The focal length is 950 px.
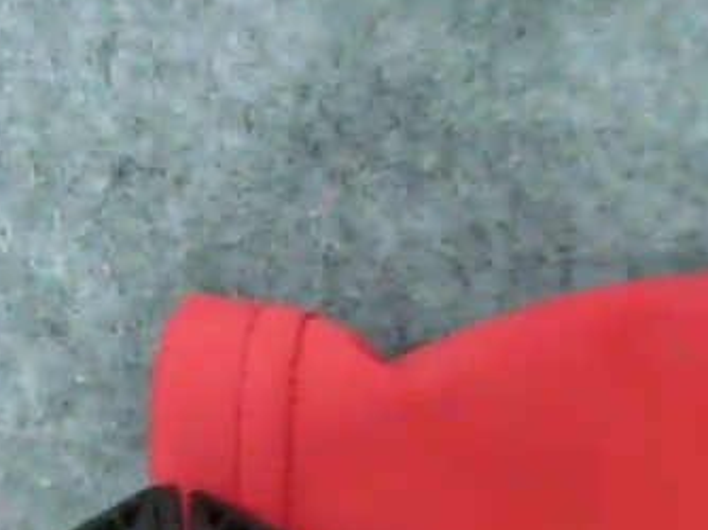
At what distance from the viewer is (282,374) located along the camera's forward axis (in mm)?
132

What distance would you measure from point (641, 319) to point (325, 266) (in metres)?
0.046

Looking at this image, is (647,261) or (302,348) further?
(647,261)

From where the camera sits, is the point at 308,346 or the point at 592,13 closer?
the point at 308,346

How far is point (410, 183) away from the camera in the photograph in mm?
151

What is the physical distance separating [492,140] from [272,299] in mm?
42

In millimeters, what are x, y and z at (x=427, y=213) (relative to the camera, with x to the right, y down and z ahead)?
(11, -8, 151)

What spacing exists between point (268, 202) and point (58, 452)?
50 millimetres

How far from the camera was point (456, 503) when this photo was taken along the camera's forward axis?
0.443 feet

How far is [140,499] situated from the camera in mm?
119

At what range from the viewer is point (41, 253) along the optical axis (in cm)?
14.1

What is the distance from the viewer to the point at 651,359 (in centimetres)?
13.8

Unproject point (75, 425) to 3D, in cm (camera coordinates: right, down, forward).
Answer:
(-4.2, 2.4, 14.1)

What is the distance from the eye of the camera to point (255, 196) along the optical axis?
147 millimetres

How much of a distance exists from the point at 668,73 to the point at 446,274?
0.150 ft

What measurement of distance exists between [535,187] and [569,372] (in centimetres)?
3.2

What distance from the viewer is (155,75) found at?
0.145m

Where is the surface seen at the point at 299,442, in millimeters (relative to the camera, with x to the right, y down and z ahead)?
(-7, 25, 133)

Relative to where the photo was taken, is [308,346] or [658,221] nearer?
[308,346]

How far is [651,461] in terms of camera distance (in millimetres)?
137

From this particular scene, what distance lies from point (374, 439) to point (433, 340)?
0.023 m
